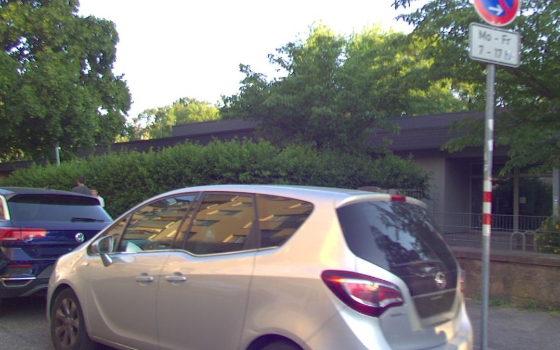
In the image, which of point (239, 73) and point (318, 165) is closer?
point (318, 165)

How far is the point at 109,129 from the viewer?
23470mm

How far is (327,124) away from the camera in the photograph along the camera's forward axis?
1335cm

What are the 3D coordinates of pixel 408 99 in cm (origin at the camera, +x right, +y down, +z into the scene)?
(337, -192, 1346)

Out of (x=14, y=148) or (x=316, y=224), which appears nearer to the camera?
(x=316, y=224)

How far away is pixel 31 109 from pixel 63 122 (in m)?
2.96

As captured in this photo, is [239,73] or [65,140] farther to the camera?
[65,140]

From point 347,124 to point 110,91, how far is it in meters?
16.4

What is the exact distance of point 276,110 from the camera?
14.2 metres

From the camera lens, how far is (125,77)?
27.4 metres

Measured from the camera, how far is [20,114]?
18383 millimetres

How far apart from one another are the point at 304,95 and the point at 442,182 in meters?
7.85

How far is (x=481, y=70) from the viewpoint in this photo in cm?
1173

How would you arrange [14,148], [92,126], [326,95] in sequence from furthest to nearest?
[14,148] → [92,126] → [326,95]

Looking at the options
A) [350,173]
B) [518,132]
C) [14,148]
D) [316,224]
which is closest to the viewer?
[316,224]

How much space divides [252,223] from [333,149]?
11.2m

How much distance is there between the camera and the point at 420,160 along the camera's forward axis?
19.0 m

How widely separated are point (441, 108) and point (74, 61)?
14.2m

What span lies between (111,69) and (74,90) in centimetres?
641

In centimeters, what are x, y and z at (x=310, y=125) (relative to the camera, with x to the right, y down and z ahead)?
(90, -143, 1524)

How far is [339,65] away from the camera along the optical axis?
1363 cm

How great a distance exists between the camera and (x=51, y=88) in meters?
18.9

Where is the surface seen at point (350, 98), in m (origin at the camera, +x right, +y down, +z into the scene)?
(1.75, -1.85, 12.73)
